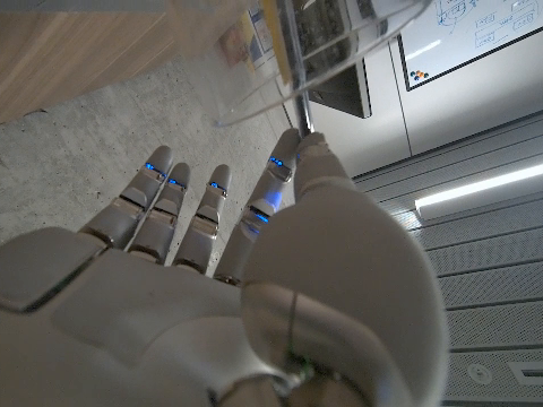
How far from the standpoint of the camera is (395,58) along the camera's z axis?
6.967 feet

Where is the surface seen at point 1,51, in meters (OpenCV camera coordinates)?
(-0.197, -0.103, 0.156)

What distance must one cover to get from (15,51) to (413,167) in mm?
2725

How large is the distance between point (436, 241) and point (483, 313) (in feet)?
1.640

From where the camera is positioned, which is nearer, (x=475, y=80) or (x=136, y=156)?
(x=136, y=156)

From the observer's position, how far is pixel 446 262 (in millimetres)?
1668

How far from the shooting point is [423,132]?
2477 mm

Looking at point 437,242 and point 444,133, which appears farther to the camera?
point 444,133

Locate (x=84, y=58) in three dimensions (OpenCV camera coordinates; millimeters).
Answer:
(-218, -156, 263)

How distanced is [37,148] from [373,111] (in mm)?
2504

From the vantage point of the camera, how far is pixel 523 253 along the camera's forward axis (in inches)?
61.02

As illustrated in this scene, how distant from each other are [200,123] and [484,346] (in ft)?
5.011

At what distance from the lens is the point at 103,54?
29.3 cm

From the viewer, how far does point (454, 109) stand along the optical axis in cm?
236.2

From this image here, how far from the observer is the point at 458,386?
121.3 centimetres

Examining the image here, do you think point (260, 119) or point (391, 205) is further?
point (391, 205)

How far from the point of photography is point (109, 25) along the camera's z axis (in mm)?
236

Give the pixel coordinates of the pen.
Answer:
(295,68)
